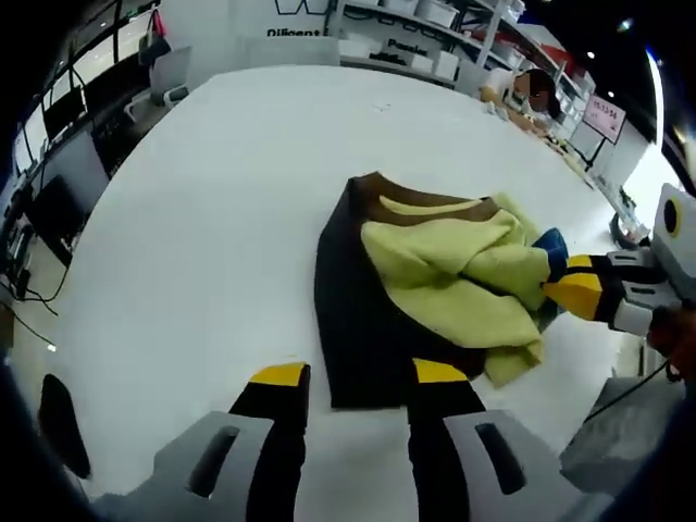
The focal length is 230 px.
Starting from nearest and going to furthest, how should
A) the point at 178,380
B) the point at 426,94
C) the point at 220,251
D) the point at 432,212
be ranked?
1. the point at 178,380
2. the point at 220,251
3. the point at 432,212
4. the point at 426,94

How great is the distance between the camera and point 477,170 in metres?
0.306

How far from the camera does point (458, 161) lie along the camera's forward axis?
0.305 metres

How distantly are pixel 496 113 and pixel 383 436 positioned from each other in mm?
1187

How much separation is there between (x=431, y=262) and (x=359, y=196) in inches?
2.96

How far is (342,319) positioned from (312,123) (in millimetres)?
300

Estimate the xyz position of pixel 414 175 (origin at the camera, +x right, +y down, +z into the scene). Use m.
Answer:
(0.073, -0.101, 0.253)

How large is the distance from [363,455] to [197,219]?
8.67 inches

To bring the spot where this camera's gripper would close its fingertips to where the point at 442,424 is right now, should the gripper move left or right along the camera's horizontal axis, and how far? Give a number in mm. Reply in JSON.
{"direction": "right", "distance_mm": 31}

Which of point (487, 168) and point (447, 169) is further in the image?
point (487, 168)

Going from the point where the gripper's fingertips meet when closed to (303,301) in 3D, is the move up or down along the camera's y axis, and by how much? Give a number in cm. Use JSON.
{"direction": "up", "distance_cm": 2.4}

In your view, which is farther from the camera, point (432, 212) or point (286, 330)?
point (432, 212)

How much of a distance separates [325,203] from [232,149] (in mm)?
158

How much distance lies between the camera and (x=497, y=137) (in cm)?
47.7

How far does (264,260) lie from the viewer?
0.159 metres

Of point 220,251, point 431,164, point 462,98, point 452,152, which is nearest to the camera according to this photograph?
point 220,251

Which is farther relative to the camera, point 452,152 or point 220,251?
point 452,152

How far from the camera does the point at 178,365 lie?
10.5cm

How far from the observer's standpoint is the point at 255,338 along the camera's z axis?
0.128 m

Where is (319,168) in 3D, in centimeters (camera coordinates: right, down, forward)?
(-3.6, -9.9, 23.1)

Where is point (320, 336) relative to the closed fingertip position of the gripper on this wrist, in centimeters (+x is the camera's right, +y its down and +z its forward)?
(-1.8, -0.4, 1.2)

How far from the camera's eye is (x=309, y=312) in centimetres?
14.4

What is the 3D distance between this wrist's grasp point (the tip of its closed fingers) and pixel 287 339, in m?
0.038

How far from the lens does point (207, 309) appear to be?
131 mm

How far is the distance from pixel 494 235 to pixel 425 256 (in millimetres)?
71

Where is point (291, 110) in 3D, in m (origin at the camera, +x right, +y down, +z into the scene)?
(-0.105, -0.257, 0.324)

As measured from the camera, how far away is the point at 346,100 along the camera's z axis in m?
0.387
